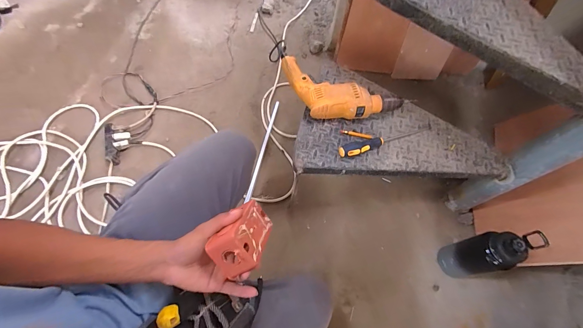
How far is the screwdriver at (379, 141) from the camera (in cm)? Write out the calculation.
Opposite edges: (338, 152), (428, 130)
Physical size across the line of sight ~ 21.8 cm
Apparent size = sqrt((428 - 338)**2 + (152 - 130)**2) = 93 px
Focal length ~ 270 px
Depth = focal length * physical size / apparent size = 270 * 21.8 / 93 = 63.3 cm
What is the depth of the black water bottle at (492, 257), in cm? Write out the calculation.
Opposite edges: (437, 262), (549, 241)
Physical size across the line of sight ~ 28.2 cm
Apparent size = sqrt((549 - 437)**2 + (262 - 241)**2) = 114 px
Depth = focal length * physical size / apparent size = 270 * 28.2 / 114 = 66.8 cm
